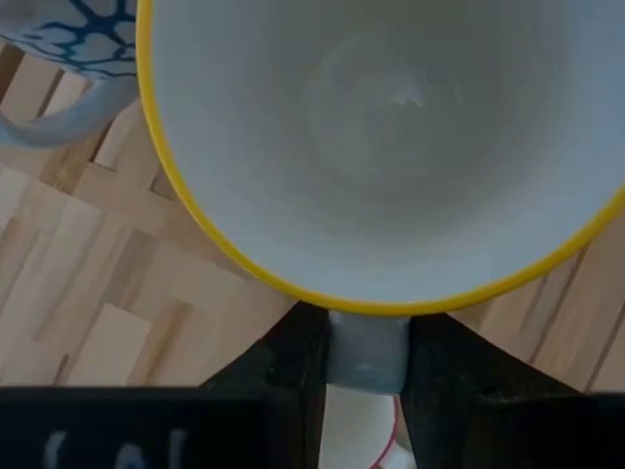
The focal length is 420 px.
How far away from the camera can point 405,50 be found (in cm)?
10.9

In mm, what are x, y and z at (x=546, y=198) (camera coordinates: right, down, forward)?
(42, -6, 74)

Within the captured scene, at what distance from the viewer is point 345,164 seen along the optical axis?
11.1 centimetres

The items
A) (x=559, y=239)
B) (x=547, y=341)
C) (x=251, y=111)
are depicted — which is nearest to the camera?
(x=559, y=239)

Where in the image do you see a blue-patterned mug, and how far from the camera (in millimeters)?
(64, 54), 113 millimeters

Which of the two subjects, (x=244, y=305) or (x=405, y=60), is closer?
(x=405, y=60)

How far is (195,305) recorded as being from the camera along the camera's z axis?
0.333 m

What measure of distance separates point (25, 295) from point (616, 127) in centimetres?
38.7

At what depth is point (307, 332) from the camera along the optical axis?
0.078 meters

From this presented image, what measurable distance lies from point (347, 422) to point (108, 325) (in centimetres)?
20.6

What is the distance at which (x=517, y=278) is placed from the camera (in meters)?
0.067

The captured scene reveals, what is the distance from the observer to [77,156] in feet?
0.563

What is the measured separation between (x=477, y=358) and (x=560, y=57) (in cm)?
6.1

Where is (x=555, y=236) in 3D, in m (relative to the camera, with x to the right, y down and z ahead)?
(0.040, 0.000, 0.067)

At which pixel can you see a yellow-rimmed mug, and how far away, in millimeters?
(421, 145), 110 millimeters

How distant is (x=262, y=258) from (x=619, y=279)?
16.8 centimetres

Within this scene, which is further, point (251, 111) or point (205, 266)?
point (205, 266)

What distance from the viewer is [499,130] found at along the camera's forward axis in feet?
0.315

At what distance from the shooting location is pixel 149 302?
0.333 meters
